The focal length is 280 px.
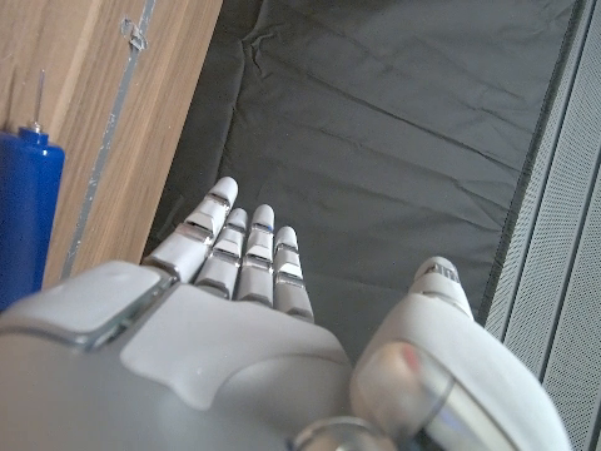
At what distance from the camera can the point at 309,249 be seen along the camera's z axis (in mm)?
630

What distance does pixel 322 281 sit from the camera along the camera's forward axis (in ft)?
2.100

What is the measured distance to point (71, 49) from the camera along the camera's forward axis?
0.682 ft

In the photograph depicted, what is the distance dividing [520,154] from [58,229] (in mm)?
964

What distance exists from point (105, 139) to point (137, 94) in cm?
7.1

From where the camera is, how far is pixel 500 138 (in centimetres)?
74.0

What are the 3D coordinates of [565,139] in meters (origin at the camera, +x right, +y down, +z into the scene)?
(1.161, -0.346, 1.267)

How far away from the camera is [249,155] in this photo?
590mm

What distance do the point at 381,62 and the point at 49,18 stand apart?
627 millimetres

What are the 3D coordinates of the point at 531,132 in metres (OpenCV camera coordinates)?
(0.609, -0.227, 0.760)

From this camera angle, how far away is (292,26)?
60.0 cm

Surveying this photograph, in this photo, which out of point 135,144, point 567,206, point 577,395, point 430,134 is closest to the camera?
point 135,144

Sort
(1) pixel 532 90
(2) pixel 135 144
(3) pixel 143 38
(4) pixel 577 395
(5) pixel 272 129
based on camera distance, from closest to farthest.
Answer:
(3) pixel 143 38 < (2) pixel 135 144 < (5) pixel 272 129 < (1) pixel 532 90 < (4) pixel 577 395

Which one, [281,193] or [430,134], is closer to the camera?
[281,193]

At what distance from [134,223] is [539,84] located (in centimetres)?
100.4

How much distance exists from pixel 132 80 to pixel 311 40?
428mm

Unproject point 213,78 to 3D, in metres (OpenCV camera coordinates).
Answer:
(-0.176, -0.274, 0.566)

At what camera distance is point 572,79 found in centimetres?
127.2

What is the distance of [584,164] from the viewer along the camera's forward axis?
124.7 centimetres

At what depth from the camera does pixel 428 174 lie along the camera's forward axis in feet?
2.280

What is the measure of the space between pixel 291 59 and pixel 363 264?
0.450 meters

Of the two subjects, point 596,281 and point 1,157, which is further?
point 596,281
